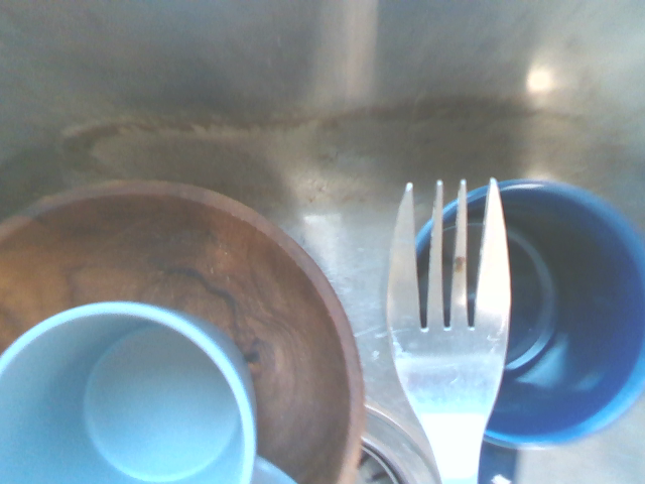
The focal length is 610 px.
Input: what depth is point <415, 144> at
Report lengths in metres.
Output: About 0.235 m.
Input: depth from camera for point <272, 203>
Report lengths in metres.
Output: About 0.236 m.
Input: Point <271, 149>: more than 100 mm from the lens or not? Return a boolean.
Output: True
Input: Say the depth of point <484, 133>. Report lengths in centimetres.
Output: About 23.3 cm.
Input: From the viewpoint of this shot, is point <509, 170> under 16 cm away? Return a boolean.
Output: False
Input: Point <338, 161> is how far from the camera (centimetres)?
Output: About 23.6 cm.
